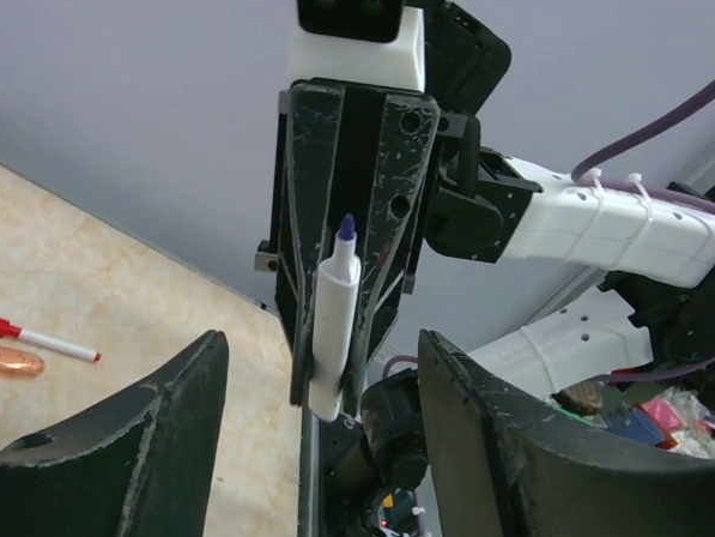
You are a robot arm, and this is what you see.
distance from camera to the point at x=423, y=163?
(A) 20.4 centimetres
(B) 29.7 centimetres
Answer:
A
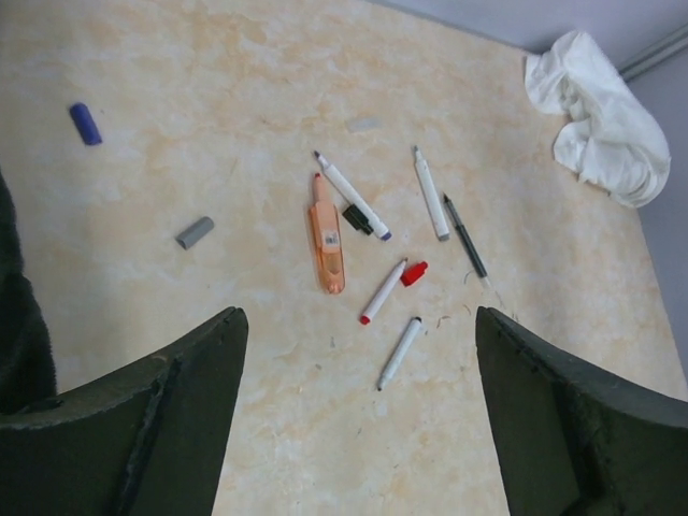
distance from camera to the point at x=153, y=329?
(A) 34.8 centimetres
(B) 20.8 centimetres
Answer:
A
